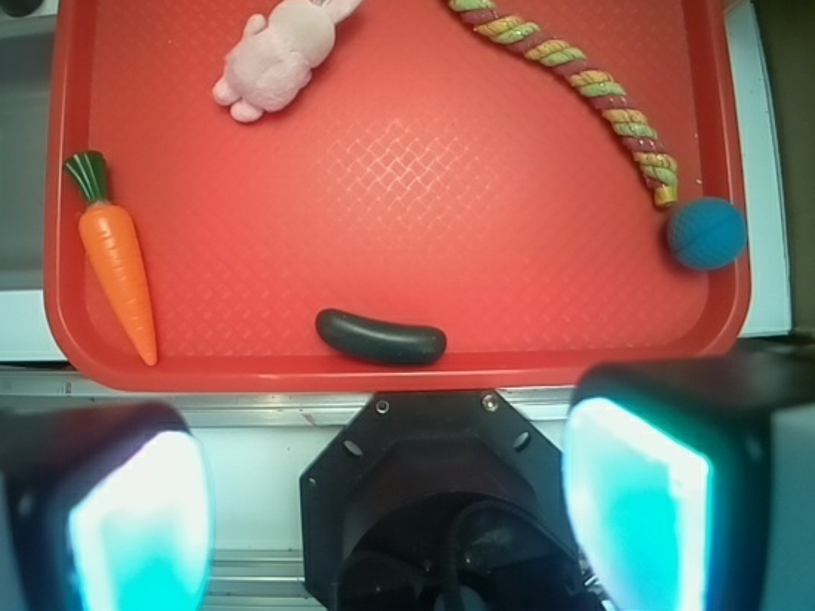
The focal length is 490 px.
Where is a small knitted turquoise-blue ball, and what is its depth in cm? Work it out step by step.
Position in the image: (706, 233)
Edge pixels: (667, 235), (747, 235)
Span in the image = 747 − 667 = 80 px
Physical span ≈ 4.1 cm
Distance from the camera = focal length × physical span / span in the image = 490 × 4.1 / 80 = 25.1 cm
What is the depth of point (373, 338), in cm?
26.2
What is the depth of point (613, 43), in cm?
29.8
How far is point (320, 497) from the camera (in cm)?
26.4
